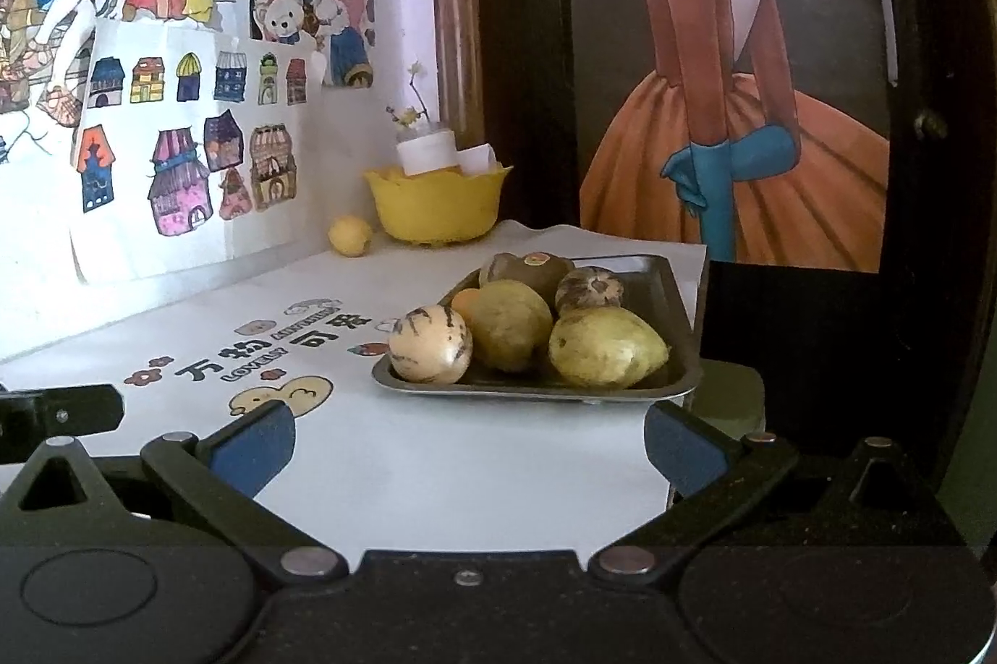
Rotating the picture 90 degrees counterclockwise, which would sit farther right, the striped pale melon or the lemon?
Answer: The striped pale melon.
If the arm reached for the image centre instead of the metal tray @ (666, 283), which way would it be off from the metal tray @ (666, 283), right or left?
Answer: Left.
